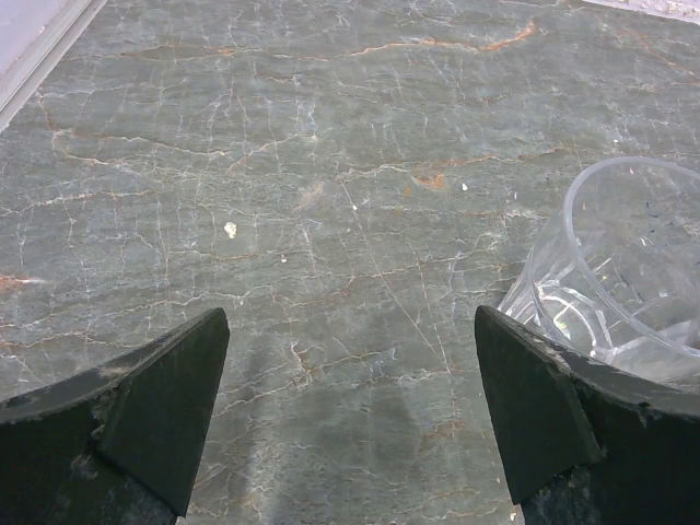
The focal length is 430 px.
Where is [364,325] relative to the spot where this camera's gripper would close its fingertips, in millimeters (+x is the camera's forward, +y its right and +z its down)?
(65, 6, 13)

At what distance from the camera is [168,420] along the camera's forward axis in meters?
0.101

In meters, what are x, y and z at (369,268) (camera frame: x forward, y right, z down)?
(0.231, 0.007, 0.004)

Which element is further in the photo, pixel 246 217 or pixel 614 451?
pixel 246 217

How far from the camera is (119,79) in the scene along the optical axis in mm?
284

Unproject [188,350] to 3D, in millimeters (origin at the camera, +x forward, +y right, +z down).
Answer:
(113, -45, 24)

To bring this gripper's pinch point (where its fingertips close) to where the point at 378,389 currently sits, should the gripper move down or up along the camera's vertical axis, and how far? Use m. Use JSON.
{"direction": "down", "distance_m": 0.040}

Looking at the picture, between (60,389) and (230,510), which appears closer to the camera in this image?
(60,389)

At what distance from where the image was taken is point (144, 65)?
0.294 meters

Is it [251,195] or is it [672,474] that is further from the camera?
[251,195]

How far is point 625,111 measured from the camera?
0.328 meters

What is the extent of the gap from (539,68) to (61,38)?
0.360 meters

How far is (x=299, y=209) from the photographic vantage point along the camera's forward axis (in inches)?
9.68

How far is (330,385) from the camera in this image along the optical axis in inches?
7.77

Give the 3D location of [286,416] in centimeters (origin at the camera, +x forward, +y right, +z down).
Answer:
(18.8, -3.1, 6.8)

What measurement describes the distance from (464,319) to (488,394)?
87mm

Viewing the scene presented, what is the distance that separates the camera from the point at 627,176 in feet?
0.567

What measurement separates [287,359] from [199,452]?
8.2 cm

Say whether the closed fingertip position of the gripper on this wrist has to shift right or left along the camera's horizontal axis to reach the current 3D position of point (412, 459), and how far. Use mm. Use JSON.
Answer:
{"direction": "right", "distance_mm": 27}

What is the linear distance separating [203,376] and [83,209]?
0.161 metres

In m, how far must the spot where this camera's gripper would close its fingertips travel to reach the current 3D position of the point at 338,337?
0.063

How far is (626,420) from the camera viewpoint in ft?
0.223

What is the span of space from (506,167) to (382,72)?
0.118 m

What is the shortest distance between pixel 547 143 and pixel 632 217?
11.2 centimetres

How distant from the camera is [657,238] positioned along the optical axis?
264 millimetres

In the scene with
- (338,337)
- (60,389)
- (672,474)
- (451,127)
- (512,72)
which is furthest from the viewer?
(512,72)

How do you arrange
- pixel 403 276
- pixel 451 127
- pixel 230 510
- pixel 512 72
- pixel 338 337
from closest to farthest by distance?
pixel 230 510 → pixel 338 337 → pixel 403 276 → pixel 451 127 → pixel 512 72
